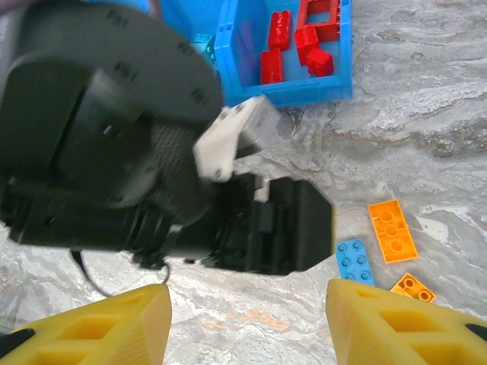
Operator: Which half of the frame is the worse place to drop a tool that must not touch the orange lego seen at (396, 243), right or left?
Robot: right
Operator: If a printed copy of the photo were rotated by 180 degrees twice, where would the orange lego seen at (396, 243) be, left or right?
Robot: right
